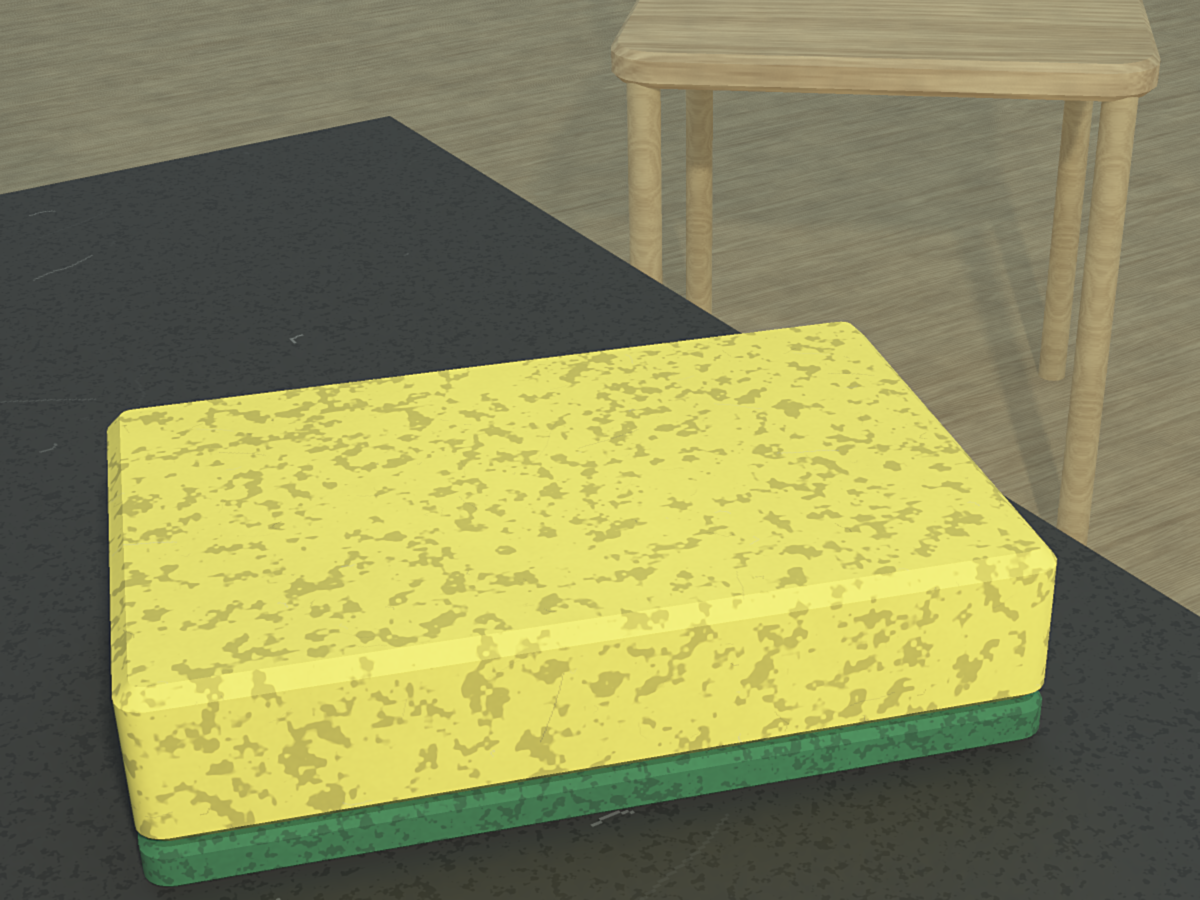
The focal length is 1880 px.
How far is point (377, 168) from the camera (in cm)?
43.5
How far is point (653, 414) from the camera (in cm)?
26.3
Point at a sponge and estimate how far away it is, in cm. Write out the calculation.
Pixel: (550, 596)
Edges: (111, 655), (1007, 500)
Size in pixels = √((1007 - 111)² + (655 - 500)²) = 909 px
True size ≈ 11.1 cm
Distance = focal length × true size / size in pixels = 1880 × 11.1 / 909 = 23.0 cm
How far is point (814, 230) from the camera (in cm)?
239.7
